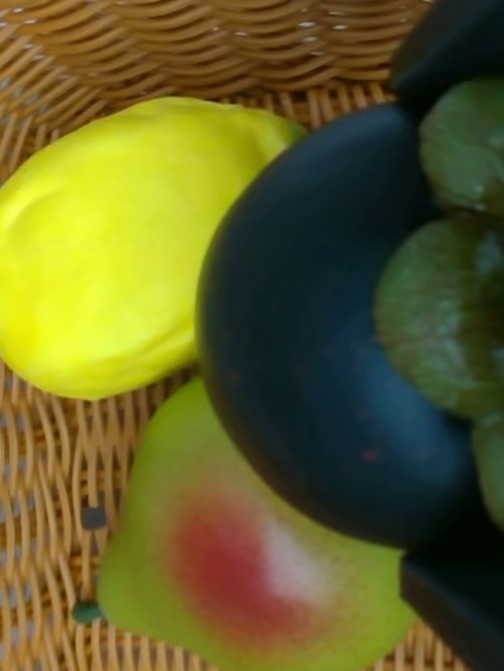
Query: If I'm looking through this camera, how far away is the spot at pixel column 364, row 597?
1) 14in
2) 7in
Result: 2) 7in
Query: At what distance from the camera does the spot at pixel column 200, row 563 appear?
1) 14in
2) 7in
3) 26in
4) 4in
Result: 2) 7in
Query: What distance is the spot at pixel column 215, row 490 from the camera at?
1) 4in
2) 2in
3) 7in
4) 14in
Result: 3) 7in
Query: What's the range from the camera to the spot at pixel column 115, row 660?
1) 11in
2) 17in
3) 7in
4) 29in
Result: 1) 11in
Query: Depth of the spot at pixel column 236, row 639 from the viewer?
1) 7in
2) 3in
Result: 1) 7in
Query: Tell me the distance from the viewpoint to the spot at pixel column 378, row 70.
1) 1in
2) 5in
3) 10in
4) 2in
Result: 3) 10in
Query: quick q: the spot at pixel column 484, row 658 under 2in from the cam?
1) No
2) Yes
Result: 1) No
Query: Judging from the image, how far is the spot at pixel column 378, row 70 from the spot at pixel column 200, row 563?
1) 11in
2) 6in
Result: 2) 6in
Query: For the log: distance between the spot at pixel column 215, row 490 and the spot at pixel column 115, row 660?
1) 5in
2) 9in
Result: 1) 5in
